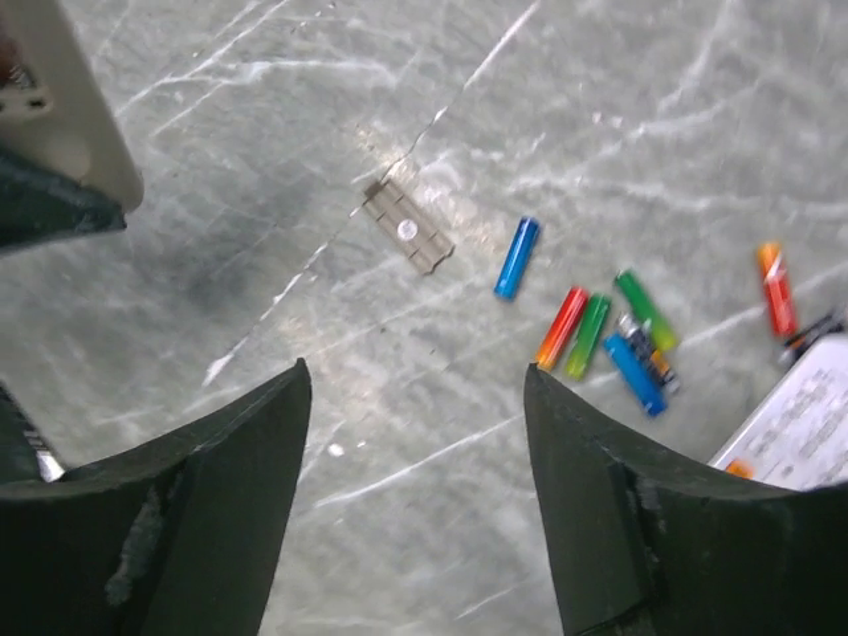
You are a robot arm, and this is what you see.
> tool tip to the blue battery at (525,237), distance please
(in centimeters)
14.1 cm in a straight line.
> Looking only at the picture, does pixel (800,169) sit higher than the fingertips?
Yes.
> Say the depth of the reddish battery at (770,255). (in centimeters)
Around 24.4 cm.
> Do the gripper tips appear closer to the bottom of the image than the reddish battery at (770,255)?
Yes.
